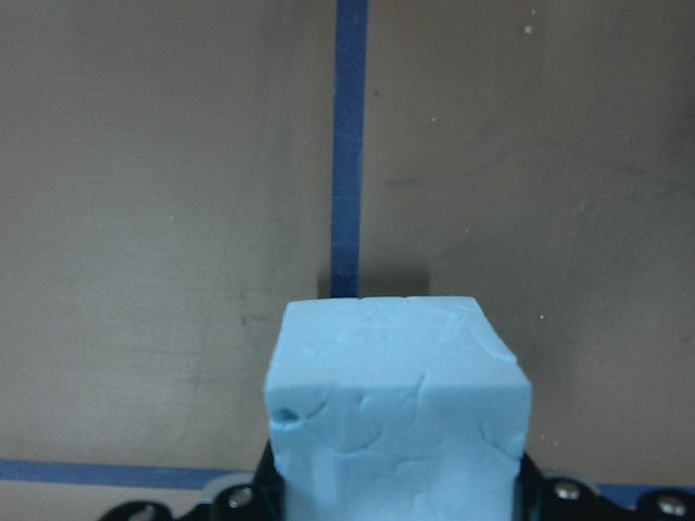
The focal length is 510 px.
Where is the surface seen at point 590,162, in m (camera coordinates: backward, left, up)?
(-0.167, -0.080, 0.033)

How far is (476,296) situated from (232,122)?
103mm

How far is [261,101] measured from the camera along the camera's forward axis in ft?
0.544

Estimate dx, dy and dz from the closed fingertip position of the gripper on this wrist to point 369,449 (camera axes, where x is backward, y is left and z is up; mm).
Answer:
(45, 7, 14)

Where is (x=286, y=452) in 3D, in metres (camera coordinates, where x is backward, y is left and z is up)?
(-0.115, 0.014, -0.044)

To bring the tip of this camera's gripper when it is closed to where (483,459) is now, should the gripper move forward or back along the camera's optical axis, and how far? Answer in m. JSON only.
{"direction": "back", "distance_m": 0.046}

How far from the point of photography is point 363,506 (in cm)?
11.1

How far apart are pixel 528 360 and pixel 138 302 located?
5.65 inches

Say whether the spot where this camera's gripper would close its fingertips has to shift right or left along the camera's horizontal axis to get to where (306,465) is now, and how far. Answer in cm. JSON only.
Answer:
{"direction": "left", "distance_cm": 2.2}

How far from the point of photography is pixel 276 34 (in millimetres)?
161

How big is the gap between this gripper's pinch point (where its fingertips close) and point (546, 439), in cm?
7.1

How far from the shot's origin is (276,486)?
11.2 centimetres

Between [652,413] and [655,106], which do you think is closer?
[655,106]

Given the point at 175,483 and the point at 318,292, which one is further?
the point at 175,483

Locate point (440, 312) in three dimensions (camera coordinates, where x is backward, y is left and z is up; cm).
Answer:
(-15.0, -2.7, -1.5)

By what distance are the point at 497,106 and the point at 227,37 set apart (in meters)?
0.090

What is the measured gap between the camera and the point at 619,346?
7.17 inches

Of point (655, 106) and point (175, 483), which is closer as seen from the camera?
point (655, 106)

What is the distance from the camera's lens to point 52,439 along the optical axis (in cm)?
19.8

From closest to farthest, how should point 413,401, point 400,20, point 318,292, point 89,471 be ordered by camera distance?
point 413,401 → point 400,20 → point 318,292 → point 89,471

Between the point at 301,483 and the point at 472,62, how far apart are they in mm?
133

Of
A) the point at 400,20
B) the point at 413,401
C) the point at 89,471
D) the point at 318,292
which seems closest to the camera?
the point at 413,401

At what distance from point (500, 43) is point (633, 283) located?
0.094 meters

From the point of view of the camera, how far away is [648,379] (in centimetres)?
18.5

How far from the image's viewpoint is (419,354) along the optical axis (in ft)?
0.411

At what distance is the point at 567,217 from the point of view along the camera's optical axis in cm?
17.2

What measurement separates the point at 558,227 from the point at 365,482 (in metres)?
0.109
